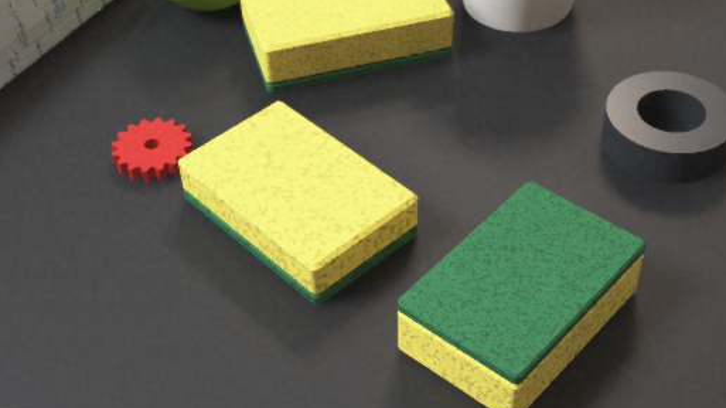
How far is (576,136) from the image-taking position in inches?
21.29

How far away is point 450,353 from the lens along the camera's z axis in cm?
42.2

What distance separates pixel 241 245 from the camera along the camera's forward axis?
0.49m

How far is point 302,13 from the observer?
0.57 m

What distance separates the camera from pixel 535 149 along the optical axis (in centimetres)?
53.5

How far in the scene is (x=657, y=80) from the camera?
0.54 meters

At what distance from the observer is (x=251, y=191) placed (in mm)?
484

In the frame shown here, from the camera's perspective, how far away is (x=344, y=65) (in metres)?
0.57

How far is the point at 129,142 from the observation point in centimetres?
53.7
